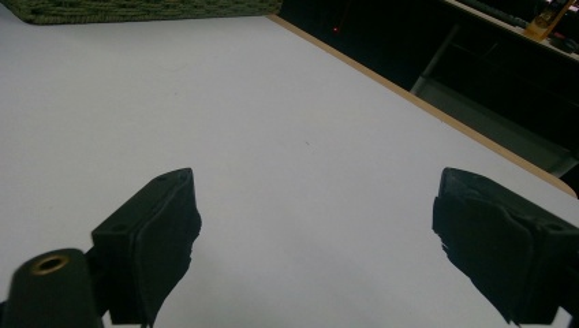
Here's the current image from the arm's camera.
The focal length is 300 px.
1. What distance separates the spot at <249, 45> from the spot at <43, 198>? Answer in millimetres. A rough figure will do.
299
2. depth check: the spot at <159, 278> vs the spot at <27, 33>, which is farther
spot at <27, 33>
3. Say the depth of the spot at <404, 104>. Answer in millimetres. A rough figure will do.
408
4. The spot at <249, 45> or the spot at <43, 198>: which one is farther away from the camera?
spot at <249, 45>
